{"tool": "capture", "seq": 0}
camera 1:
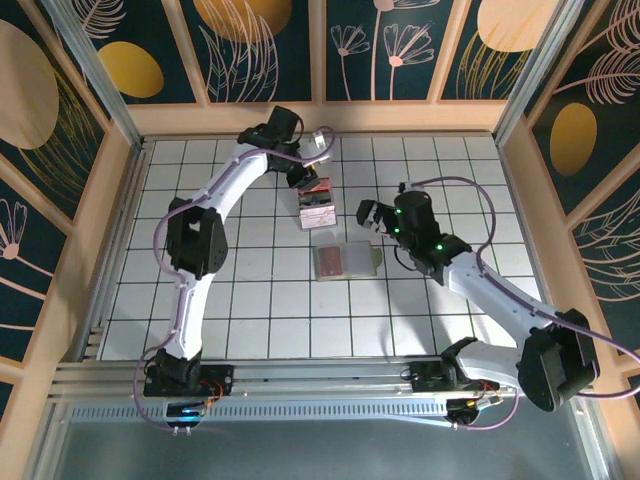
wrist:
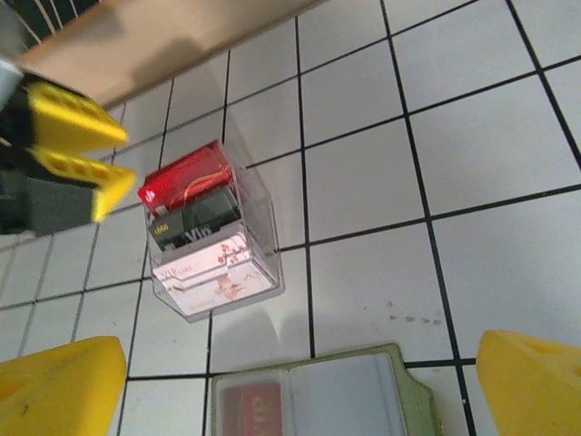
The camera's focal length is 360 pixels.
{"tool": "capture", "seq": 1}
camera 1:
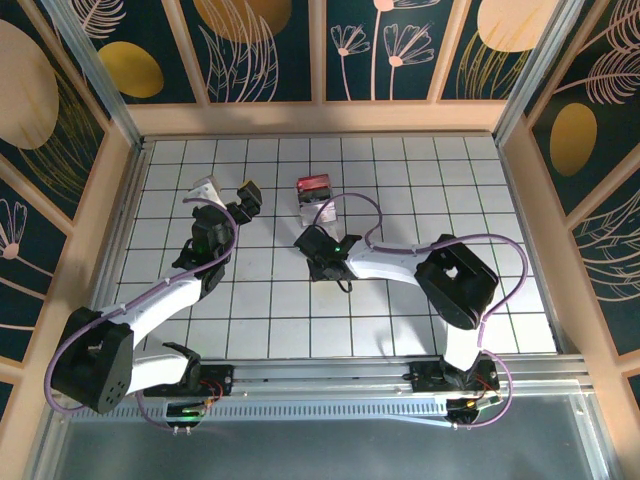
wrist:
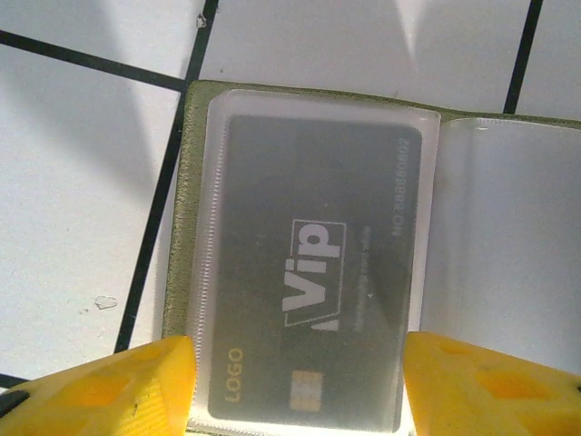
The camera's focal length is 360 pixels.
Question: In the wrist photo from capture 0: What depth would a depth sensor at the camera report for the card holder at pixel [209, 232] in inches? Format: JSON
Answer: {"answer_in": 12.2}

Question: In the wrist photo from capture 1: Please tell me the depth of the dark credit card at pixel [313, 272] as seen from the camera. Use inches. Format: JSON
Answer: {"answer_in": 4.0}

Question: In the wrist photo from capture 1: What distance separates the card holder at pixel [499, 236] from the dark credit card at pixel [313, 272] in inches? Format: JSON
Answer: {"answer_in": 2.3}

